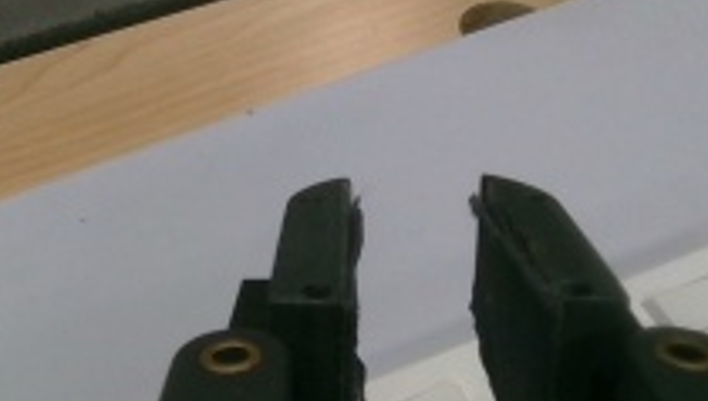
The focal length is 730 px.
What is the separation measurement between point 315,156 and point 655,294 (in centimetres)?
12.1

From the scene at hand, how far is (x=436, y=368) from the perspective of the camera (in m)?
0.180

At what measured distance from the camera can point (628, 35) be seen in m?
0.322

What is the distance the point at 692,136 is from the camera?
0.281 meters

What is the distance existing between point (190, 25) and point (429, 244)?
0.172 metres

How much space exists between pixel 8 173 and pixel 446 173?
0.164m

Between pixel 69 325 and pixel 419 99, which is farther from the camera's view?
pixel 419 99

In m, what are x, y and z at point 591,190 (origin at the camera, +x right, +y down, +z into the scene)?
(0.084, -0.004, 0.259)

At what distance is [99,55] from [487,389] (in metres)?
0.232

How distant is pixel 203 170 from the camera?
0.252 metres

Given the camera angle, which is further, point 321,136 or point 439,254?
point 321,136

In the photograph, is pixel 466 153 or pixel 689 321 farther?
pixel 466 153

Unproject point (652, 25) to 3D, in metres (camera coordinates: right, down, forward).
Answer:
(0.133, -0.078, 0.328)

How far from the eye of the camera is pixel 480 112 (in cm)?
28.1

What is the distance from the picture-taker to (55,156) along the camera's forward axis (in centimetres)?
28.0

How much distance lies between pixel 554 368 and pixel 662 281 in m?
0.140

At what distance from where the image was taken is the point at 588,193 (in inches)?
10.16

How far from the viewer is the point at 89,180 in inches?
9.66

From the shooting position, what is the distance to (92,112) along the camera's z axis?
297mm

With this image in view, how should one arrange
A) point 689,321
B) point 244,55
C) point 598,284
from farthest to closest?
point 244,55 → point 689,321 → point 598,284

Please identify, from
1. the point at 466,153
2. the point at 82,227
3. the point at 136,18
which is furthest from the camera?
the point at 136,18

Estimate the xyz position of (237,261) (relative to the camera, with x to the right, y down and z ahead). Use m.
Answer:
(-0.036, 0.019, 0.228)

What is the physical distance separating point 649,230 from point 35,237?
7.92 inches
